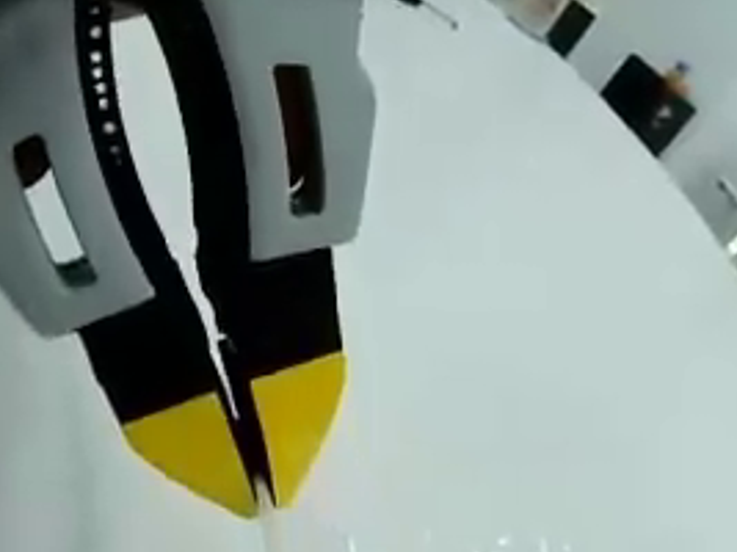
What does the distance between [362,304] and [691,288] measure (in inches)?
23.81

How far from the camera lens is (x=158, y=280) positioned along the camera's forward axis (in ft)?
0.332

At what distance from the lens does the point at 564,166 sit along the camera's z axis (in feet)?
2.393

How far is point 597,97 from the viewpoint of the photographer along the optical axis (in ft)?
4.532

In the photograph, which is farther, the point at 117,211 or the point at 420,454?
the point at 420,454

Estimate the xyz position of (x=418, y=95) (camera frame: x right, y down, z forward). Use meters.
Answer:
(0.057, -0.196, 0.609)

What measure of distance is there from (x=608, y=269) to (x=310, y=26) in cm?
53.9

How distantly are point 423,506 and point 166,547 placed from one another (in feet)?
0.388

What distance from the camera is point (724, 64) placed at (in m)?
1.979

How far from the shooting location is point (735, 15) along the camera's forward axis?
1904 mm

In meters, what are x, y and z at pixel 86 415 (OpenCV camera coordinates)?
(-0.103, 0.051, 0.192)

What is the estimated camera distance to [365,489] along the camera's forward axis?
9.31 inches

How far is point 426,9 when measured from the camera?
3.271 ft

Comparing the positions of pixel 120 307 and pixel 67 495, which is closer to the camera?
pixel 120 307

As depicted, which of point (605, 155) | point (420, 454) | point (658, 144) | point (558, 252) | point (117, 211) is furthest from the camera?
point (658, 144)

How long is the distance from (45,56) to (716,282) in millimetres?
986

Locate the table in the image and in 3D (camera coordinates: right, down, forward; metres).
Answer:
(611, 343), at (0.205, 0.052, 0.457)

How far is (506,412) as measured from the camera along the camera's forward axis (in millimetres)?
322
